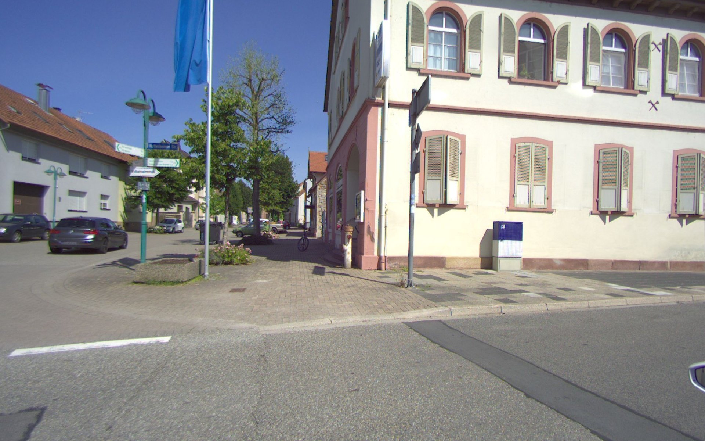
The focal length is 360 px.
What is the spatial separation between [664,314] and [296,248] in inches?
503

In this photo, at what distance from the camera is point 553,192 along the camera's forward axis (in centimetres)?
1113

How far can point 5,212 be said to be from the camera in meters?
18.8

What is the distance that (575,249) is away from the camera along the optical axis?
11298mm

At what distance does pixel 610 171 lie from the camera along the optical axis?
11.2 metres

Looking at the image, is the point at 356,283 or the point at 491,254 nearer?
the point at 356,283

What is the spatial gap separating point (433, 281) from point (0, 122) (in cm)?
2757

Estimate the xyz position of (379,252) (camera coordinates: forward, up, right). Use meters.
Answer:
(10.07, -0.78, 0.68)

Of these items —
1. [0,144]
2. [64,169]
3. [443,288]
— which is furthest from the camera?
[64,169]

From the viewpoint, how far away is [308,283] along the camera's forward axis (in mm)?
7472

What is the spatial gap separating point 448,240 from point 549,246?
332cm

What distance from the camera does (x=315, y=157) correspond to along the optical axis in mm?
39196

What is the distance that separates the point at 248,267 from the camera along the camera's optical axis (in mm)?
9725

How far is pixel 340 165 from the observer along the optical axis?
14.8m

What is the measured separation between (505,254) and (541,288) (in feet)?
9.33

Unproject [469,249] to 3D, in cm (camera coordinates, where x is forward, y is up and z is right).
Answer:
(1068, -75, 337)

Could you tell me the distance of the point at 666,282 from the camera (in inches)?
347

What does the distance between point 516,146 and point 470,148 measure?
4.83 feet

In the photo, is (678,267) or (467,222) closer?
(467,222)

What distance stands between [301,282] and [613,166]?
10427mm

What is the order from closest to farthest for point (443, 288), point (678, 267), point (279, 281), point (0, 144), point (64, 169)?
point (443, 288) → point (279, 281) → point (678, 267) → point (0, 144) → point (64, 169)

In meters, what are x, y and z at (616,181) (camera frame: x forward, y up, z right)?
(11.22, 1.25, 8.11)
